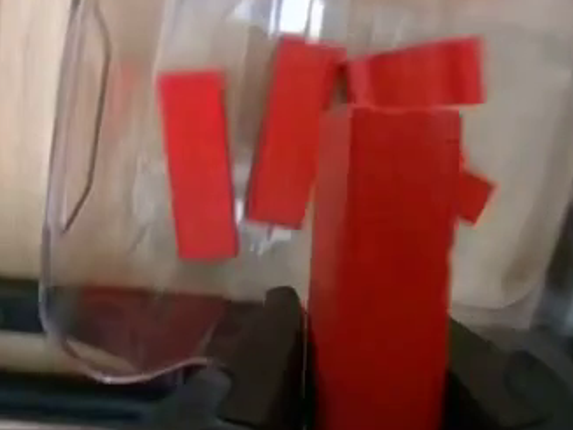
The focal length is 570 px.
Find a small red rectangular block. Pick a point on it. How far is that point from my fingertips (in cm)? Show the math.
Where the fingertips would meet: at (348, 313), depth: about 11.0 cm
Small red rectangular block: at (424, 76), depth: about 26.9 cm
Ahead = object depth - fingertip depth = 26.9 - 11.0 = 15.9 cm
Right of the fingertips: about 5.1 cm
Down from the fingertips: about -8.4 cm
Distance = sqrt(ahead^2 + right^2 + down^2) = sqrt(15.9^2 + 5.1^2 + (-8.4)^2) = 18.7 cm
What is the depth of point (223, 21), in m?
0.270
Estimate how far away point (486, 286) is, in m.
0.324
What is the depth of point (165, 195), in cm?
29.1
